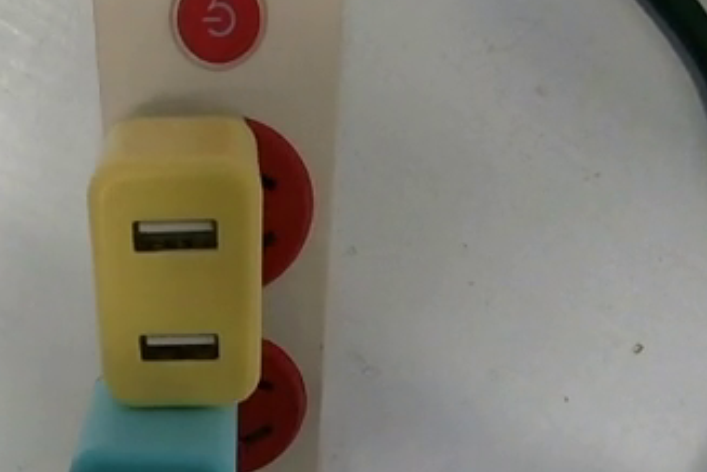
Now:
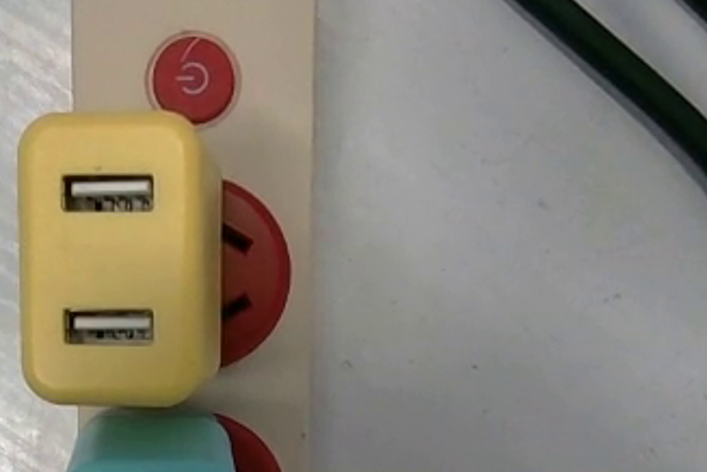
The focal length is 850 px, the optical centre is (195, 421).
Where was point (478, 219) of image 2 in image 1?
[479, 107]
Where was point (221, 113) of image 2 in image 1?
[247, 52]
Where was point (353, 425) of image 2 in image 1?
[355, 302]
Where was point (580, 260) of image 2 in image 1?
[568, 143]
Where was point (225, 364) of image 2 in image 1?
hidden
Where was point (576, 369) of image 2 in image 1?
[553, 241]
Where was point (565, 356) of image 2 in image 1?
[545, 230]
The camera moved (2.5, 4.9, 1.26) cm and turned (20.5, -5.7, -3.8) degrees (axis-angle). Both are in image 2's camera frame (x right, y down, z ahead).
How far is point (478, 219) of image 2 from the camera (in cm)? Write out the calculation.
In image 1: (479, 107)
Lens distortion: small
With the camera's turn undone = (479, 107) rotated by (-20.5, 5.7, 3.8) degrees = (567, 440)
Parallax in y = 440 - 219 = 221 px
Pixels from centre = 440 - 421 = 19 px
Depth = (focal length * move down - pixels from centre * move ahead) / parallax = (850 * 4.9 - 19 * 1.26) / 221 = (4165 - 23.94) / 221 = 4141.06 / 221 = 18.7 cm
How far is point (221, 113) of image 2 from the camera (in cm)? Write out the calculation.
In image 1: (247, 52)
Lens distortion: small
With the camera's turn undone = (247, 52) rotated by (-20.5, 5.7, 3.8) degrees = (339, 381)
Parallax in y = 381 - 113 = 268 px
Pixels from centre = 381 - 421 = -40 px
Depth = (focal length * move down - pixels from centre * move ahead) / parallax = (850 * 4.9 - (-40) * 1.26) / 268 = (4165 - (-50.4)) / 268 = 4215.4 / 268 = 15.7 cm
